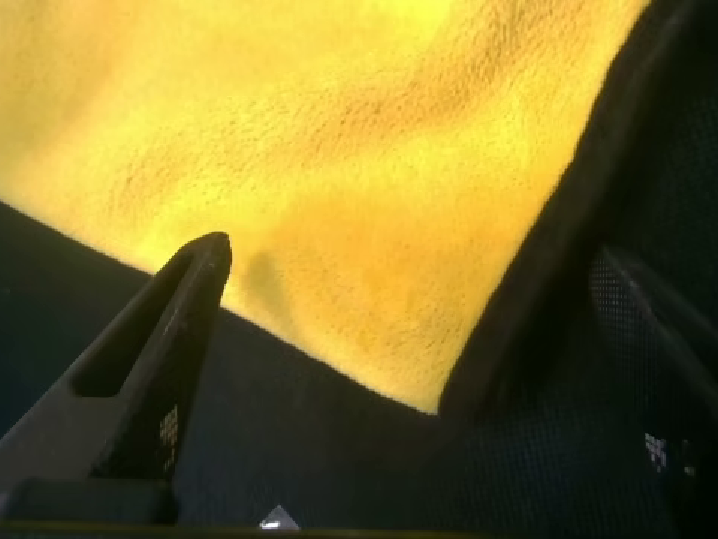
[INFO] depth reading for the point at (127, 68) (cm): 17.2
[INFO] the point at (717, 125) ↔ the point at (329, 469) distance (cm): 14.2
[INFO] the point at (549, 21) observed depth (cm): 12.1
